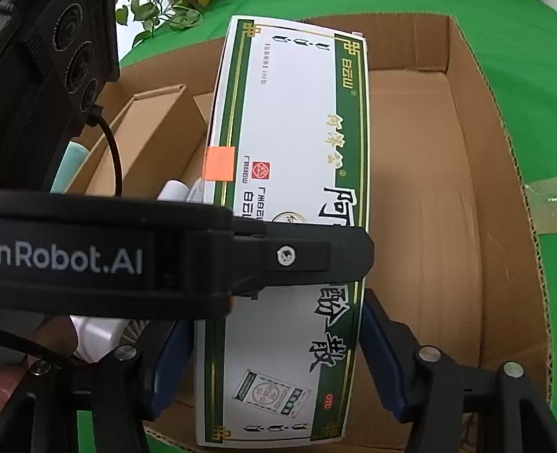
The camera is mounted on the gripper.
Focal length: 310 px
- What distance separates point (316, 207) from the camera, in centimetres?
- Roughly 11.0 cm.
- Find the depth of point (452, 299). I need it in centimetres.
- 16.5 cm from the camera.
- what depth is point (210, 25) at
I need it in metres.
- 0.627 m from the camera.
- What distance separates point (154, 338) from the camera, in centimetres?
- Maybe 8.7 cm.
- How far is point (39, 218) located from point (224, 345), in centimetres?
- Best guess: 7.8 cm.
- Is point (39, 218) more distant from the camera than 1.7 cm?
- yes
